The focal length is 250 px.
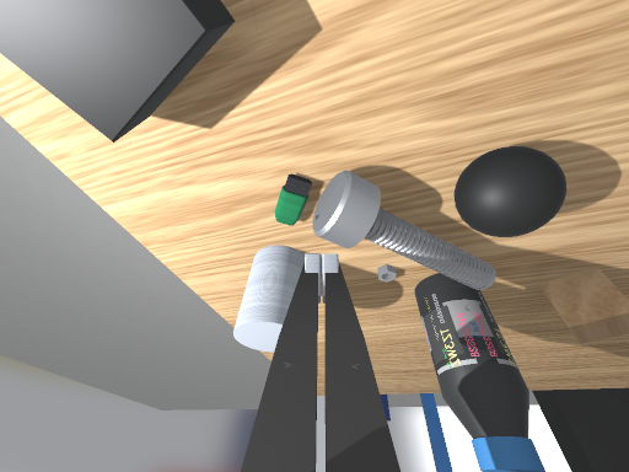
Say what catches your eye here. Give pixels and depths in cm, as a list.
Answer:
- ball (510, 192): 10.5 cm
- plug (293, 199): 14.9 cm
- bottle (478, 374): 14.9 cm
- bolt (390, 231): 13.7 cm
- cylinder (268, 296): 15.7 cm
- nut (386, 269): 19.4 cm

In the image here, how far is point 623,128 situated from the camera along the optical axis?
0.12m

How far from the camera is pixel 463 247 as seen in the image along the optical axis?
18.1 centimetres

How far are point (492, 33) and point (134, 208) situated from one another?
211 mm

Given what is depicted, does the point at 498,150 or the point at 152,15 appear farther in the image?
the point at 498,150

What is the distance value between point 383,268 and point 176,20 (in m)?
0.18

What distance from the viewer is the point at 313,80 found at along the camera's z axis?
11.2 cm

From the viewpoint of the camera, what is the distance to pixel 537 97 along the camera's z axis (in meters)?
0.11

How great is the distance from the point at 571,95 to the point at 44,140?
261 mm

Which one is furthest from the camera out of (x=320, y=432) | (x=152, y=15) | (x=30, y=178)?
(x=30, y=178)

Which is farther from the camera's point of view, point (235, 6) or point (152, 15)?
point (235, 6)

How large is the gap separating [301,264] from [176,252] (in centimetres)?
10.1

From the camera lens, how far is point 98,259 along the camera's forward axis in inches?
62.34

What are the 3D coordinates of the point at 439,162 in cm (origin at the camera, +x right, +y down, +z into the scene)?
(6.7, -3.9, 13.7)

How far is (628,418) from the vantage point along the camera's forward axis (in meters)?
1.23

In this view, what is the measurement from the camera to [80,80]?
0.292ft

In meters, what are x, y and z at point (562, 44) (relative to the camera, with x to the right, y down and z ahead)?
(0.097, -0.075, 0.100)

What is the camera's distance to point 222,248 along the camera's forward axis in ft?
0.64
